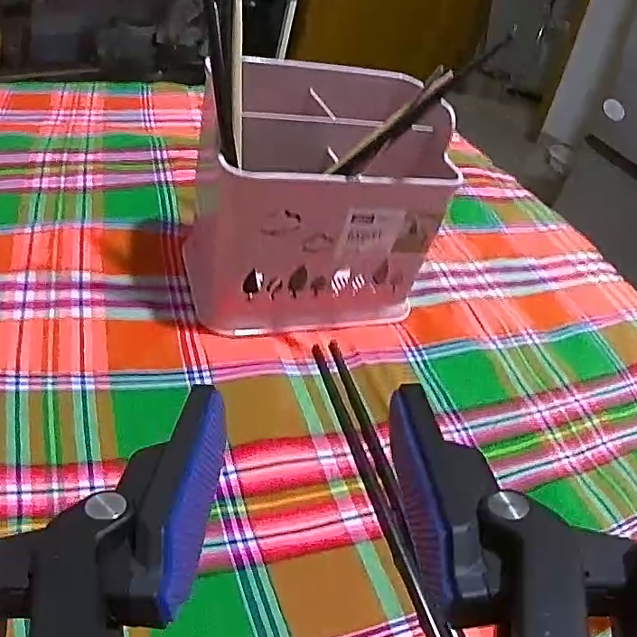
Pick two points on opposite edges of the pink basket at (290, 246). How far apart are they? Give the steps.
Physical size ≈ 17.3 cm
Edge pixels: (308, 328), (340, 67)
Size in the image = √((340 - 308)² + (328 - 67)²) = 263 px
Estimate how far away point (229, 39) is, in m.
0.277
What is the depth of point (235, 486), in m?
0.251
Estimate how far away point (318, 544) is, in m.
0.234
